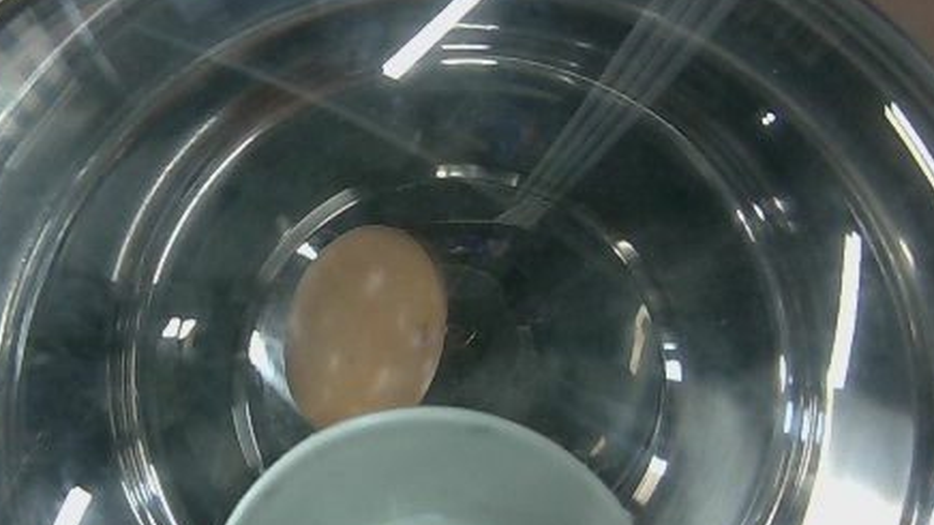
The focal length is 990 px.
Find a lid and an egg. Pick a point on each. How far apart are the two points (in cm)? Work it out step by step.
Lid: at (722, 232), depth ≈ 25.9 cm
Egg: at (367, 318), depth ≈ 26.9 cm
Difference in the image plane ≈ 9.6 cm
Depth difference = 26.9 - 25.9 = 1.0 cm
Distance = √(difference in the image plane² + depth difference²) = √(9.6² + 1.0²) = 9.7 cm
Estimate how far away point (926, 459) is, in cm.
20.6
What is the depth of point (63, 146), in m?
0.211
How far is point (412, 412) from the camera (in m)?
0.157
